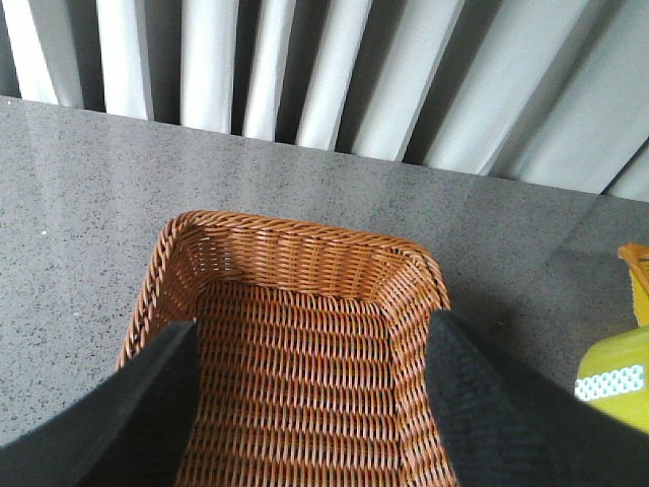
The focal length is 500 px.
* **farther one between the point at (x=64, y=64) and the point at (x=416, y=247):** point at (x=64, y=64)
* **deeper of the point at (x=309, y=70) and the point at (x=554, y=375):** point at (x=309, y=70)
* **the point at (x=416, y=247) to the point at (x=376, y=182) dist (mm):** 188
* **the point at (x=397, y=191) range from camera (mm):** 625
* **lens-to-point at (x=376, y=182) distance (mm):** 630
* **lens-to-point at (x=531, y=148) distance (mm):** 699
